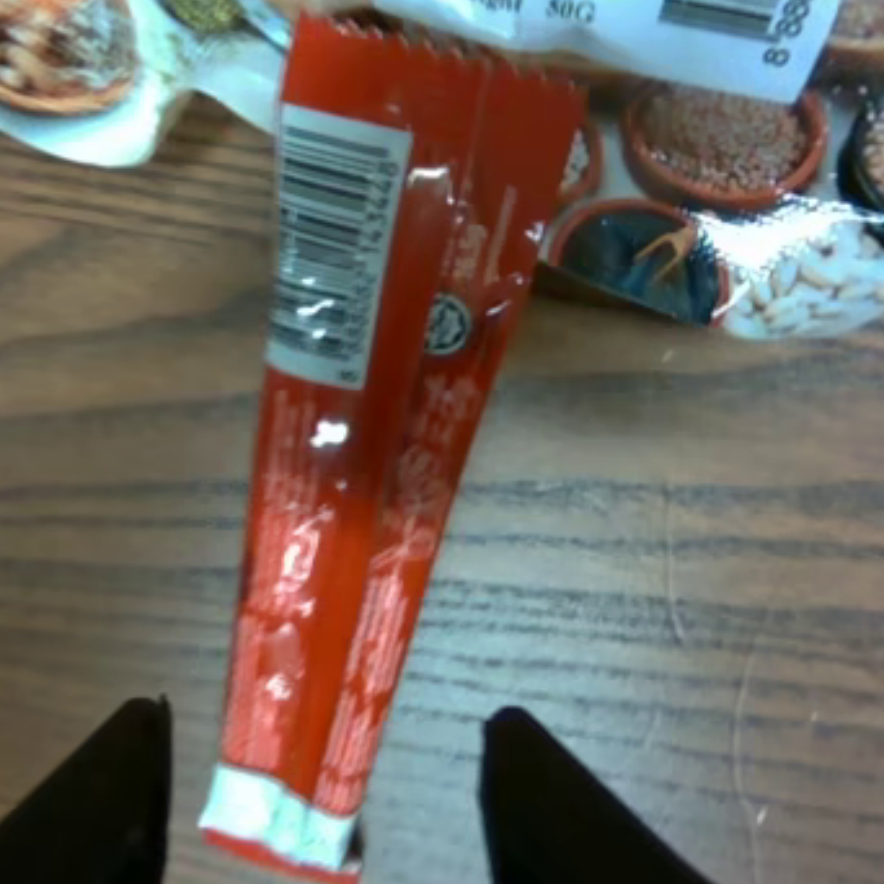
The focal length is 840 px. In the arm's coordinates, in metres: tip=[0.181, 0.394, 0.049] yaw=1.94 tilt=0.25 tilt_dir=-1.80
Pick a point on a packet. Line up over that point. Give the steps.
Packet: at (425, 133)
Where the gripper would land: (382, 601)
Offset right in the image ≈ 0.005 m
Offset up in the image ≈ 0.067 m
Image right, in the arm's axes = (cos(yaw), sin(yaw)) = (cos(1.94), sin(1.94)) = (-0.361, 0.933)
Image up, in the arm's axes = (-sin(yaw), cos(yaw)) = (-0.933, -0.361)
Move = offset right × image right + offset up × image up = 0.005 × (-0.361, 0.933) + 0.067 × (-0.933, -0.361) = (-0.064, -0.020) m
New position = tip + move = (0.181, 0.394) + (-0.064, -0.020) = (0.117, 0.374) m
Length of the move = √((-0.064)² + (-0.020)²) = 0.067 m
Lined up before moving (within 0.02 m)? 0.067 ≥ 0.02, so no
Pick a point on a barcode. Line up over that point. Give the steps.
Barcode: at (345, 156)
Where the gripper would land: (382, 601)
Offset right in the image ≈ -0.004 m
Offset up in the image ≈ 0.064 m
Image right, in the arm's axes = (cos(yaw), sin(yaw)) = (cos(1.94), sin(1.94)) = (-0.361, 0.933)
Image up, in the arm's axes = (-sin(yaw), cos(yaw)) = (-0.933, -0.361)
Move = offset right × image right + offset up × image up = -0.004 × (-0.361, 0.933) + 0.064 × (-0.933, -0.361) = (-0.058, -0.027) m
New position = tip + move = (0.181, 0.394) + (-0.058, -0.027) = (0.123, 0.367) m
Length of the move = √((-0.058)² + (-0.027)²) = 0.064 m
Lined up before moving (within 0.02 m)? 0.064 ≥ 0.02, so no
